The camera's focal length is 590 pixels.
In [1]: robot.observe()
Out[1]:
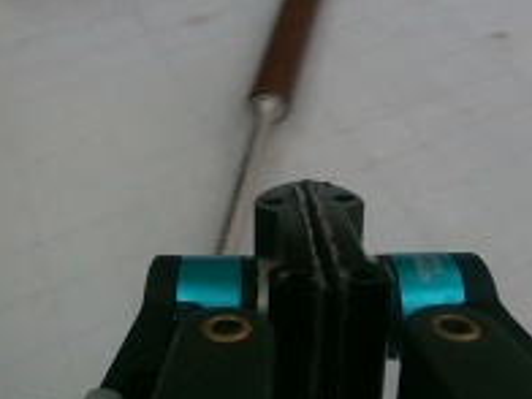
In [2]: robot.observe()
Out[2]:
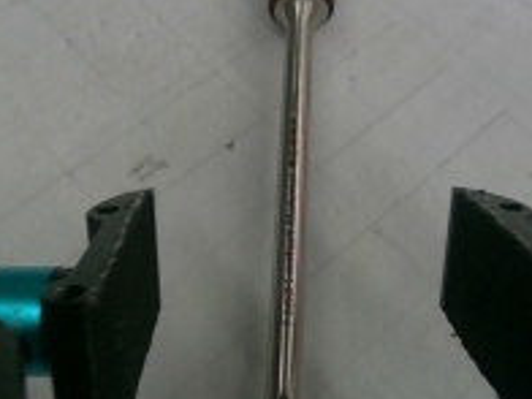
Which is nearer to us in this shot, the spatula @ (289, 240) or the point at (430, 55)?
The closer one is the spatula @ (289, 240).
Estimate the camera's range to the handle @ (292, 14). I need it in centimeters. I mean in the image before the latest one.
25.4 centimeters.
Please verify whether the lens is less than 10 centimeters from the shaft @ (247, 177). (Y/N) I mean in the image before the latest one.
N.
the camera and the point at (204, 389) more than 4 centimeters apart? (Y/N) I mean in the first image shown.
Y.
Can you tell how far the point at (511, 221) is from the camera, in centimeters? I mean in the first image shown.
It's 19.7 centimeters away.
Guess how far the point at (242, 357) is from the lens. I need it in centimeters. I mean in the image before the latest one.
Close to 6.6 centimeters.
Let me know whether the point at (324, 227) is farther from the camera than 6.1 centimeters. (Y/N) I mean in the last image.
Y.
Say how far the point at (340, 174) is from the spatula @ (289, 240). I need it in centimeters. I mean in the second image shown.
Roughly 2.4 centimeters.
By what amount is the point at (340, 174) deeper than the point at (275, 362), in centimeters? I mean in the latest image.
Roughly 2.4 centimeters.
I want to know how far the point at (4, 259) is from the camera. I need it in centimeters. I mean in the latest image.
13.1 centimeters.
